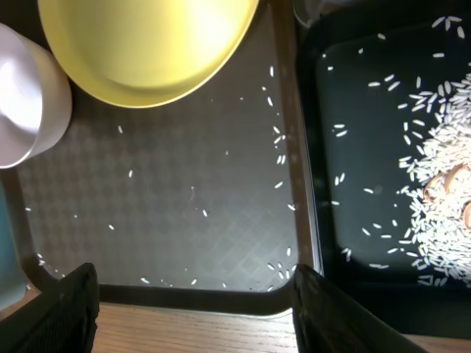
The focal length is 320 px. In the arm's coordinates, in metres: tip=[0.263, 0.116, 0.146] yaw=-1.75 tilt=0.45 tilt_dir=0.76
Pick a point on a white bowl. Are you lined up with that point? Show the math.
White bowl: pixel (5, 79)
Where the gripper would land: (268, 190)
Gap right in the image ~ -0.256 m
Gap up in the image ~ 0.091 m
Image right, in the arm's axes = (cos(yaw), sin(yaw)) = (cos(-1.75), sin(-1.75)) = (-0.178, -0.984)
Image up, in the arm's axes = (-sin(yaw), cos(yaw)) = (0.984, -0.178)
Move = gap right * image right + gap up * image up = -0.256 * (-0.178, -0.984) + 0.091 * (0.984, -0.178) = (0.135, 0.236) m
Target = tip + move = (0.263, 0.116) + (0.135, 0.236) = (0.398, 0.352) m
Length of the move = sqrt(0.135**2 + 0.236**2) = 0.272 m
Lined up (within 0.02 m)? 0.272 >= 0.02, so no
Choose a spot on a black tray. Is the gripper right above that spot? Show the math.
Black tray: pixel (450, 310)
Where the gripper would land: (268, 190)
Gap right in the image ~ 0.117 m
Gap up in the image ~ -0.065 m
Image right, in the arm's axes = (cos(yaw), sin(yaw)) = (cos(-1.75), sin(-1.75)) = (-0.178, -0.984)
Image up, in the arm's axes = (-sin(yaw), cos(yaw)) = (0.984, -0.178)
Move = gap right * image right + gap up * image up = 0.117 * (-0.178, -0.984) + (-0.065) * (0.984, -0.178) = (-0.085, -0.104) m
Target = tip + move = (0.263, 0.116) + (-0.085, -0.104) = (0.178, 0.012) m
Length of the move = sqrt((-0.085)**2 + (-0.104)**2) = 0.134 m
Lined up (within 0.02 m)? 0.134 >= 0.02, so no
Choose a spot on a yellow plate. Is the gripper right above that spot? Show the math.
Yellow plate: pixel (140, 49)
Where the gripper would land: (268, 190)
Gap right in the image ~ -0.104 m
Gap up in the image ~ 0.107 m
Image right, in the arm's axes = (cos(yaw), sin(yaw)) = (cos(-1.75), sin(-1.75)) = (-0.178, -0.984)
Image up, in the arm's axes = (-sin(yaw), cos(yaw)) = (0.984, -0.178)
Move = gap right * image right + gap up * image up = -0.104 * (-0.178, -0.984) + 0.107 * (0.984, -0.178) = (0.124, 0.083) m
Target = tip + move = (0.263, 0.116) + (0.124, 0.083) = (0.387, 0.199) m
Length of the move = sqrt(0.124**2 + 0.083**2) = 0.149 m
Lined up (within 0.02 m)? 0.149 >= 0.02, so no
